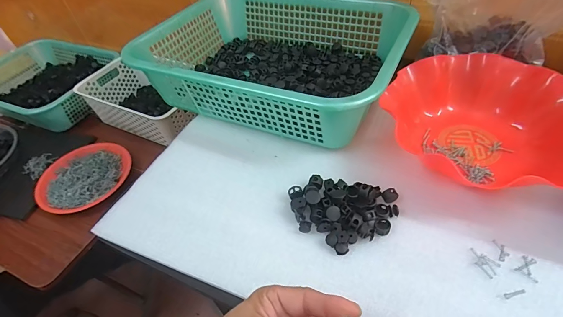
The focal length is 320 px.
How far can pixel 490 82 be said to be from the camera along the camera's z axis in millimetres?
435

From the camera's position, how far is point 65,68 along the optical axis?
41.67 inches

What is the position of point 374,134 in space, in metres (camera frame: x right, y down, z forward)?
(0.131, -0.034, 0.453)

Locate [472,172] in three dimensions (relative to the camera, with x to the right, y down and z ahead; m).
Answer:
(0.223, 0.017, 0.373)

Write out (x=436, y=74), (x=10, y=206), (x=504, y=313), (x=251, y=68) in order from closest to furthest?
(x=504, y=313) → (x=436, y=74) → (x=251, y=68) → (x=10, y=206)

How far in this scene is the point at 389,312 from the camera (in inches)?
11.51

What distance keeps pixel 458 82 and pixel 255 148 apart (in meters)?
0.30

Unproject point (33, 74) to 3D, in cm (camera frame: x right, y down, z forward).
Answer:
(-83.6, -28.3, 110.9)

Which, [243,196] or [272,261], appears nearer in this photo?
[272,261]

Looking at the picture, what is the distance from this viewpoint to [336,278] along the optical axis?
318 millimetres

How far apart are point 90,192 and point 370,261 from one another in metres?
0.62

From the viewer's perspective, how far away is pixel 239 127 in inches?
19.25

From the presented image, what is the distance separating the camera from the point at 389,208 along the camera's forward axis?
14.11 inches

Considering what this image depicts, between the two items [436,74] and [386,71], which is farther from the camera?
[436,74]

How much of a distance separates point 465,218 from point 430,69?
0.21 meters

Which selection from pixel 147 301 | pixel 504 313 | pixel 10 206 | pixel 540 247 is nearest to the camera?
pixel 504 313

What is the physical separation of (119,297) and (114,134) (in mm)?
625

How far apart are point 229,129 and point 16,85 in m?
1.01

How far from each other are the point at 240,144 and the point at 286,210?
13.3 centimetres

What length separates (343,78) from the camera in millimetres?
514

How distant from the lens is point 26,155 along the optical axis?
781 mm

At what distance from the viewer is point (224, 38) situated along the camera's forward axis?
2.196ft

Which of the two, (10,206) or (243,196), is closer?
(243,196)
